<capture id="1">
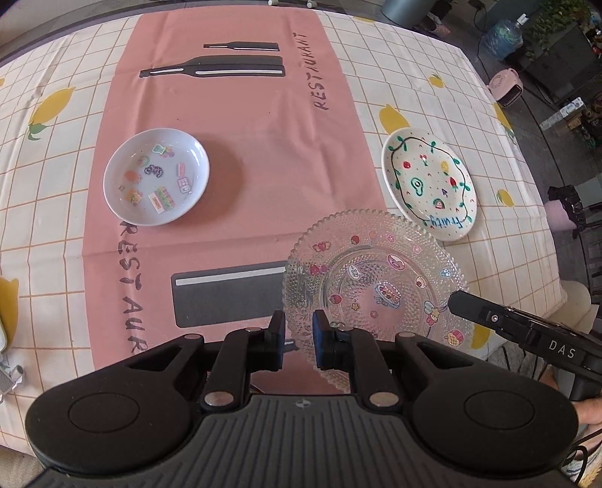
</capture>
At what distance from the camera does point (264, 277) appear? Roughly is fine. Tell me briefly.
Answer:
23cm, roughly.
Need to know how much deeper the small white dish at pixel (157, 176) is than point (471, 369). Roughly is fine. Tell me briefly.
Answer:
The gap is 16cm.
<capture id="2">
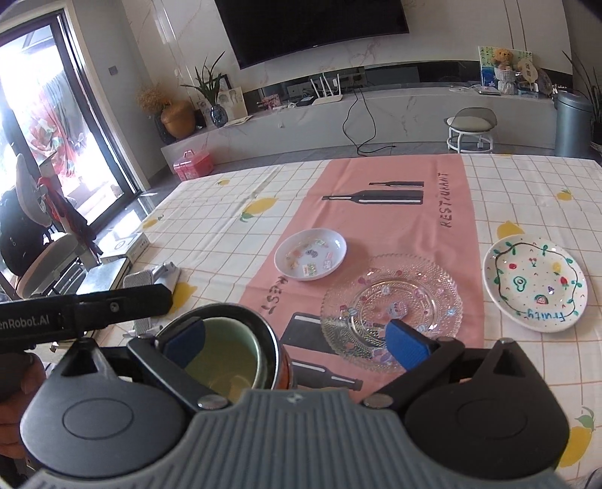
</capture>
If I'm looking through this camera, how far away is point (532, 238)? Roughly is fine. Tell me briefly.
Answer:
The camera is 27cm from point (532, 238).
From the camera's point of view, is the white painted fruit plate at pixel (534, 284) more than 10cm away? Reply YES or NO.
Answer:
YES
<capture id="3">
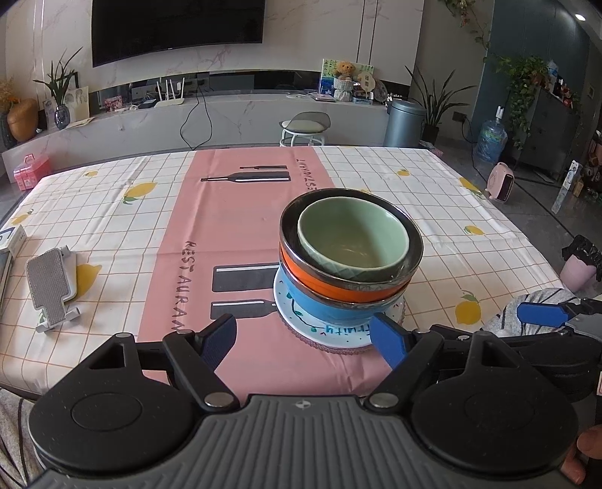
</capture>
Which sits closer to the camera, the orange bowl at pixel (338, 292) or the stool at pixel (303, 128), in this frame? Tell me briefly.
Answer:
It's the orange bowl.
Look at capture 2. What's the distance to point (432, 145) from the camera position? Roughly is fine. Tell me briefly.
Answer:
144cm.
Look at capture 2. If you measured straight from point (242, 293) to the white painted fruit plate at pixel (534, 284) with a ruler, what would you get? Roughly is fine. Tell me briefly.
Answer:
37cm or so.
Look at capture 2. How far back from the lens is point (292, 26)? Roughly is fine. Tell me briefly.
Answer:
Approximately 139cm.
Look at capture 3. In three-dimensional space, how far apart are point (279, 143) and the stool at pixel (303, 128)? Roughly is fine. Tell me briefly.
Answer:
Best guess: 20cm.
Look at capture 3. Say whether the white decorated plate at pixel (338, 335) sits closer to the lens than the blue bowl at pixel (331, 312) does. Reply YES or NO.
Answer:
NO
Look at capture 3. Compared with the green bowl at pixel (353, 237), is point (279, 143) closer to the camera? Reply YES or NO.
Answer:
NO
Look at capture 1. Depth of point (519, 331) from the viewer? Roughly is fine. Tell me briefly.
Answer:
Point (519, 331) sits about 14cm away.
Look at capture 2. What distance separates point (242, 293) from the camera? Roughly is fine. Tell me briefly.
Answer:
It's about 37cm away.
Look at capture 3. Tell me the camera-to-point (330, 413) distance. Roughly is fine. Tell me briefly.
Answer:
Somewhere near 6cm.
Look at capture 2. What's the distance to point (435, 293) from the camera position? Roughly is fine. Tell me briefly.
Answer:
27cm or so.
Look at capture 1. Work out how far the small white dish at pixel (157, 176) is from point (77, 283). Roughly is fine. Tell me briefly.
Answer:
They're about 12cm apart.
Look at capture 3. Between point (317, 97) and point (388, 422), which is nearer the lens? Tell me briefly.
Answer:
Point (388, 422) is nearer.
